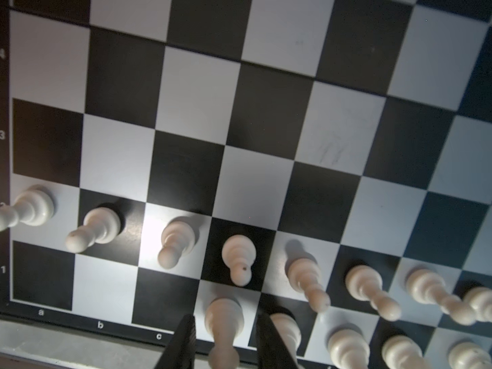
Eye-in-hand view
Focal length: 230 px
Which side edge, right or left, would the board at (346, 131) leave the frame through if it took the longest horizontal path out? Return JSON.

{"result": "left"}

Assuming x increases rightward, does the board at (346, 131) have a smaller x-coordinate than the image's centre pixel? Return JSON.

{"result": "no"}

